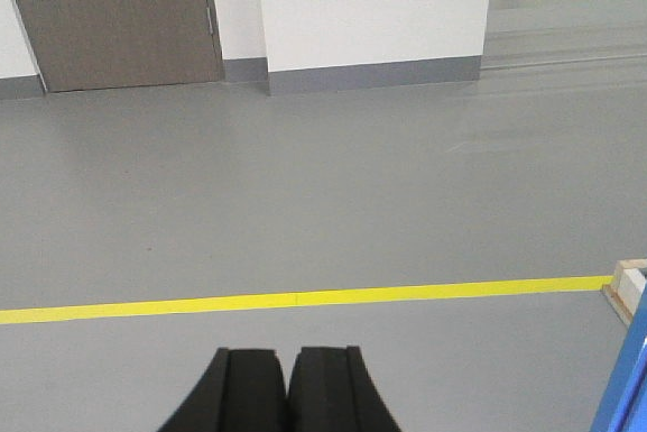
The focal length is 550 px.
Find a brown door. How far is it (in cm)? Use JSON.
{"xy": [122, 42], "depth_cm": 277.3}
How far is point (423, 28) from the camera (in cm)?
244.2
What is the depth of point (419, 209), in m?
1.75
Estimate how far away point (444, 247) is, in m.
1.58
